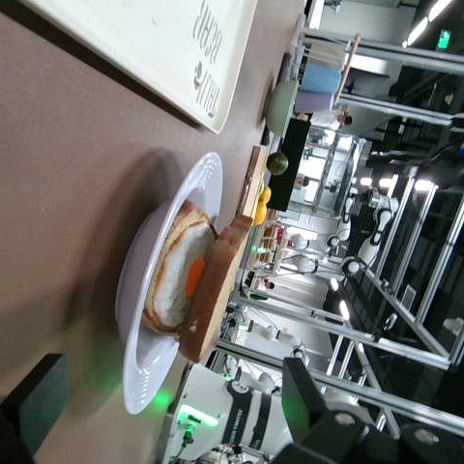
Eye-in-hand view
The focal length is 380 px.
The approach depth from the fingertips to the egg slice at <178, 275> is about 5.0 in.
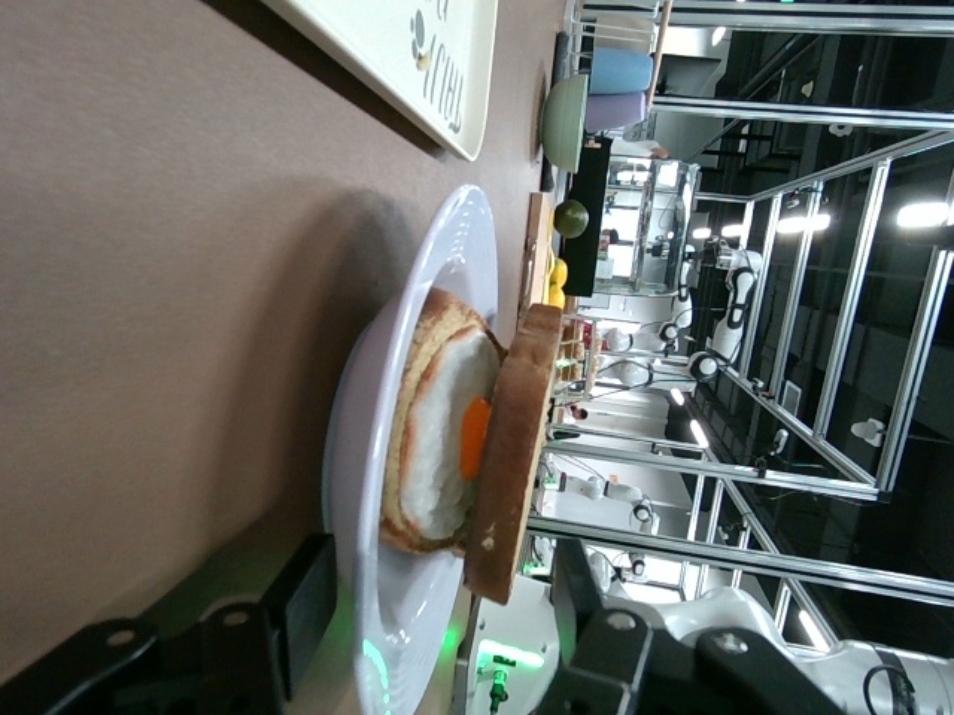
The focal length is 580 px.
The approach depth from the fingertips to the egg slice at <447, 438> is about 2.5 in.
